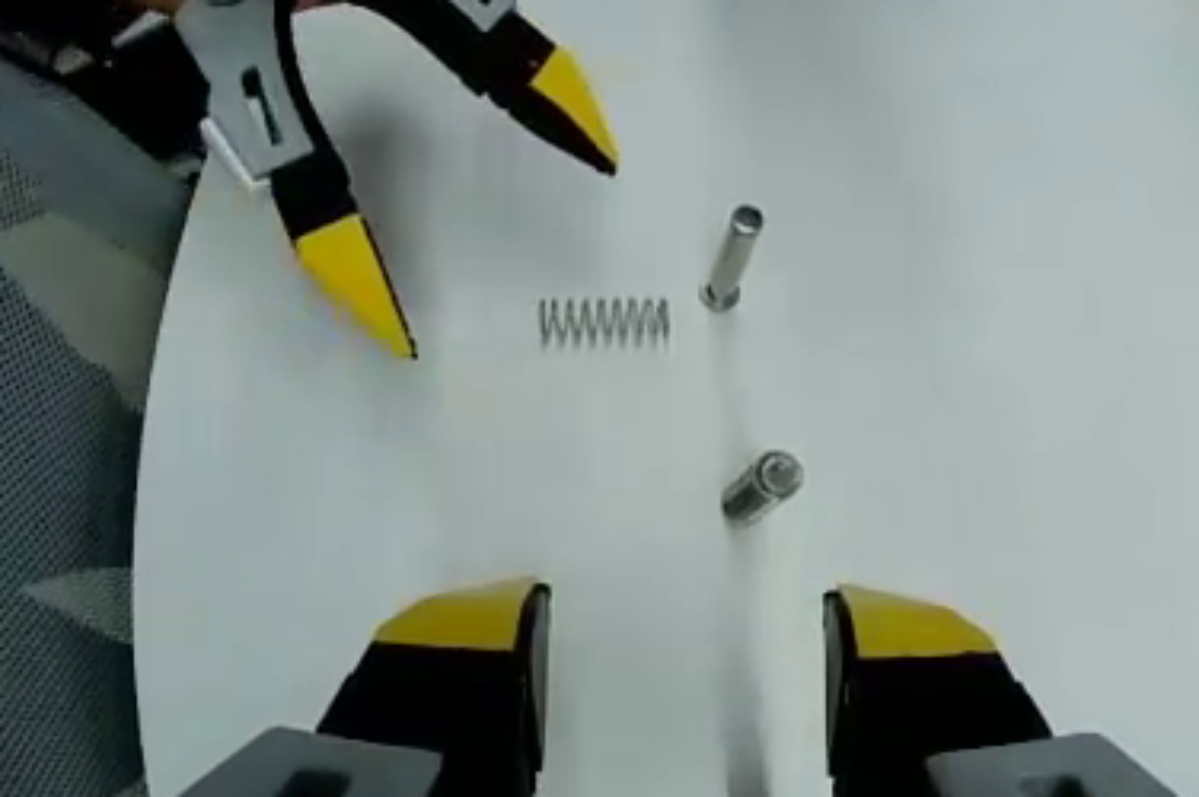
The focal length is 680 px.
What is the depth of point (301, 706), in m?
0.19
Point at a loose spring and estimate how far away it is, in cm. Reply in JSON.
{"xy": [607, 323], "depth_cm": 27.7}
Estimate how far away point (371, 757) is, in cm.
5.7
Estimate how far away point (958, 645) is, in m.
0.08
